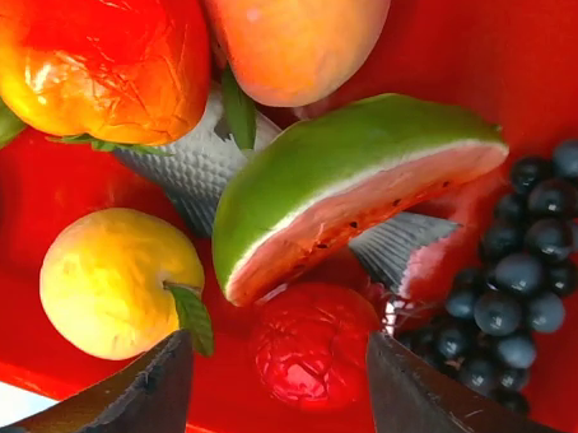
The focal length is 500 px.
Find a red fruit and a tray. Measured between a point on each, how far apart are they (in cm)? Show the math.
Red fruit: at (316, 341), depth ≈ 23.0 cm
Tray: at (430, 36), depth ≈ 22.3 cm
Gap in the image plane ≈ 14.7 cm
Depth gap = 23.0 − 22.3 = 0.7 cm
Distance = √(gap in the image plane² + depth gap²) = √(14.7² + 0.7²) = 14.7 cm
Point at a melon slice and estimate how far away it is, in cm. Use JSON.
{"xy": [341, 177], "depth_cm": 19.3}
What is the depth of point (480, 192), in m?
0.245
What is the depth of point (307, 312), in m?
0.236
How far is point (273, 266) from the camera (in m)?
0.230
